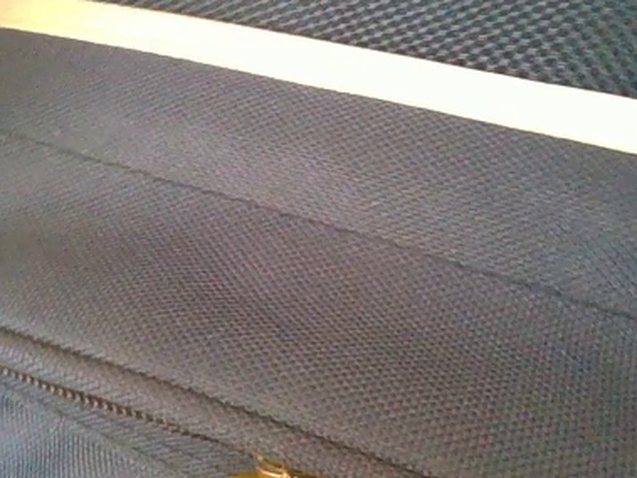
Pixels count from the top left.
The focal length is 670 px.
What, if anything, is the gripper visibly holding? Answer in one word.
Nothing
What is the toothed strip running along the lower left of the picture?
It is a zipper set into the dark woven fabric.
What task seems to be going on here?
It isn't clear from this close-up, as no action is visible.
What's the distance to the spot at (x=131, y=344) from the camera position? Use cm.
9.2
